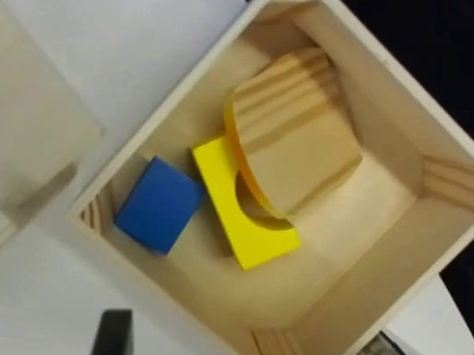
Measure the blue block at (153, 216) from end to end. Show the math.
Actual size ≈ 3.7 cm
Edges: (138, 241), (181, 172)
Size in pixels = √((181 - 138)² + (241 - 172)²) = 81 px
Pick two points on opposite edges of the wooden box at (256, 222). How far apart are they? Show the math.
Actual size ≈ 16.5 cm
Edges: (158, 319), (408, 73)
Size in pixels = √((408 - 158)² + (319 - 73)²) = 351 px
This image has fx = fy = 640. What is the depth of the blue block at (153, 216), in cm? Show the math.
Distance = focal length × actual size / size in pixels = 640 × 3.7 / 81 = 29.2 cm
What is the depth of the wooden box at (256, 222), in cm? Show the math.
Distance = focal length × actual size / size in pixels = 640 × 16.5 / 351 = 30.1 cm
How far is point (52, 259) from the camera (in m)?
0.319
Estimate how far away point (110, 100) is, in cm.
30.0
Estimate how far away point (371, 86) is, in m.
0.279
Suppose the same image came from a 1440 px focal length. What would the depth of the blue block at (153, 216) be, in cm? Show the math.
Distance = focal length × actual size / size in pixels = 1440 × 3.7 / 81 = 65.8 cm
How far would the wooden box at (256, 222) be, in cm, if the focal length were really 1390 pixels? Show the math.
Distance = focal length × actual size / size in pixels = 1390 × 16.5 / 351 = 65.3 cm
